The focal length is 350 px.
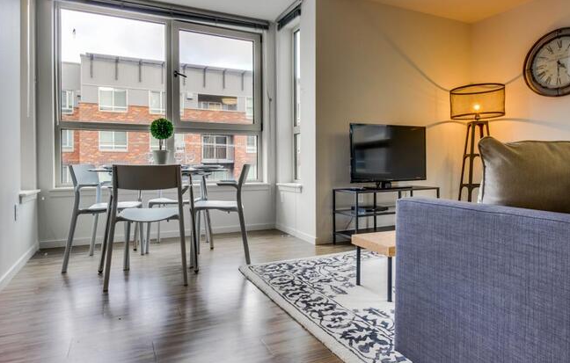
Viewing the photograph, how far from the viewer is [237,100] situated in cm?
428

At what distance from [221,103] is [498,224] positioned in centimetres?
368

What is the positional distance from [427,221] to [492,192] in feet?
0.70

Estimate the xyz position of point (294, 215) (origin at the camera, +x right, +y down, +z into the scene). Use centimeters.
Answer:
(10, 39, 394)

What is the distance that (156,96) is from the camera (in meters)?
3.90

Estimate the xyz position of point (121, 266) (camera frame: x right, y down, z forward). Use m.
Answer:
(-1.29, 0.67, 2.73)

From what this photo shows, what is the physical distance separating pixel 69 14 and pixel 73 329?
3.31 meters

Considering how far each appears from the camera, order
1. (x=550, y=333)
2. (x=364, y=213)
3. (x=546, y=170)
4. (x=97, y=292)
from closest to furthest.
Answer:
1. (x=550, y=333)
2. (x=546, y=170)
3. (x=97, y=292)
4. (x=364, y=213)

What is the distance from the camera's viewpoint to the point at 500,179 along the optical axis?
1.06 meters

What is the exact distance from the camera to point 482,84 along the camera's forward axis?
389 cm

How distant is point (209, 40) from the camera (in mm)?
4174

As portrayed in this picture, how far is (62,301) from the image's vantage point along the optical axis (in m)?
2.06

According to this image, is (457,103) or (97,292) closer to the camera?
(97,292)

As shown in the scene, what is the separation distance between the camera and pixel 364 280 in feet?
7.82

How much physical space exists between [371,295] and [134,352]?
133 centimetres

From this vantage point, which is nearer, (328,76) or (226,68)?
(328,76)

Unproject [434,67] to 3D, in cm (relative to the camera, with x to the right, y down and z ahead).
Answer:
(180, -138, 418)

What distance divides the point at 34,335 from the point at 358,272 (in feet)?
5.87

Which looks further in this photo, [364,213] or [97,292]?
[364,213]

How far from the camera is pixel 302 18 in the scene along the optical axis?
3705mm

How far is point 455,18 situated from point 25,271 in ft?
16.8

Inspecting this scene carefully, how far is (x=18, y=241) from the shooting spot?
8.79ft

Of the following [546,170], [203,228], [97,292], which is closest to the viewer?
[546,170]
